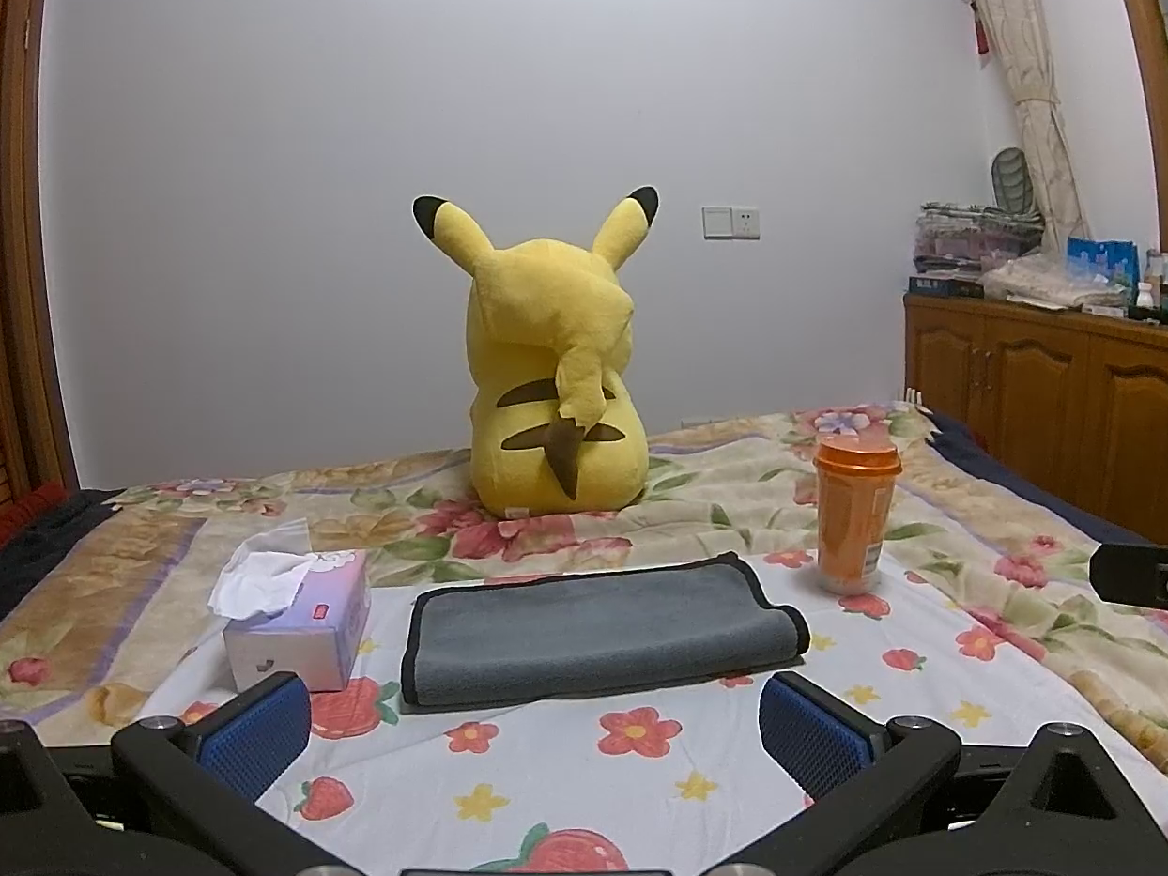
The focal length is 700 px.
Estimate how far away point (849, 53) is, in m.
1.65
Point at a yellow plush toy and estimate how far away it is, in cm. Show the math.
Position in the image: (557, 432)
Endpoints: (537, 239), (549, 512)
Apparent size = sqrt((549 - 537)^2 + (512 - 239)^2) = 273 px
True size: about 35.7 cm
Depth = focal length * true size / apparent size = 700 * 35.7 / 273 = 91.5 cm
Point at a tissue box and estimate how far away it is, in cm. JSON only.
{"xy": [311, 639], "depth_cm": 49.0}
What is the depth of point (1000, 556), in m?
0.69
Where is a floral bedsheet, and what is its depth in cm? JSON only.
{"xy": [82, 653], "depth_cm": 55.9}
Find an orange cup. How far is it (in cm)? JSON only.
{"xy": [859, 470], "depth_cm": 56.1}
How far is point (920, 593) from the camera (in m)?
0.59
